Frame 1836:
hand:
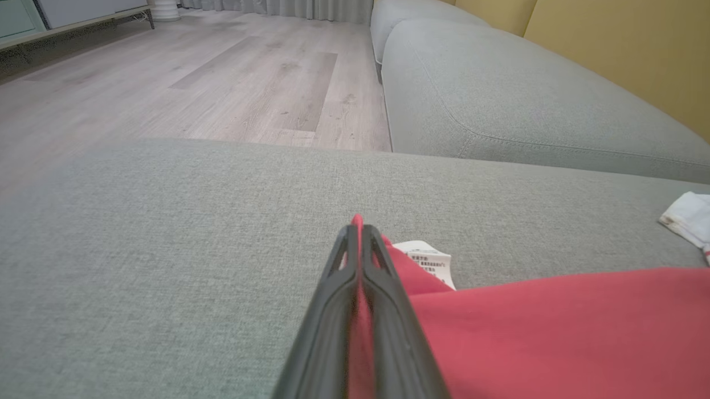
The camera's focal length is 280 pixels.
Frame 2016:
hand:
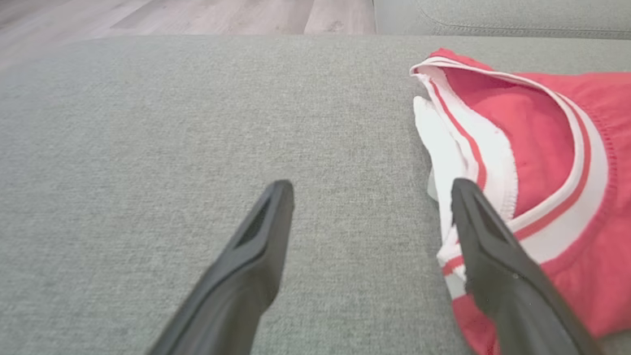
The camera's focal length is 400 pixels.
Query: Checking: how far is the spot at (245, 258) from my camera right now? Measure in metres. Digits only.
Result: 0.081
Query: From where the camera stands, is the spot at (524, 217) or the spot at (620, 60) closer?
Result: spot at (524, 217)
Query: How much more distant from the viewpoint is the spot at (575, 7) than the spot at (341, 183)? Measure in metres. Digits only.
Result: 0.336
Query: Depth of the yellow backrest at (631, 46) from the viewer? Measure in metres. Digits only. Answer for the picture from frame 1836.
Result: 0.731
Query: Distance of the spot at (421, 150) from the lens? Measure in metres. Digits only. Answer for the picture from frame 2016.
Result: 0.221
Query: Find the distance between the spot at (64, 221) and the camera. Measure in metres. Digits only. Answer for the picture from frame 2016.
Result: 0.205
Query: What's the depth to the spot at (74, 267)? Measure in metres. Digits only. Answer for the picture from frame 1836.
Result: 0.151
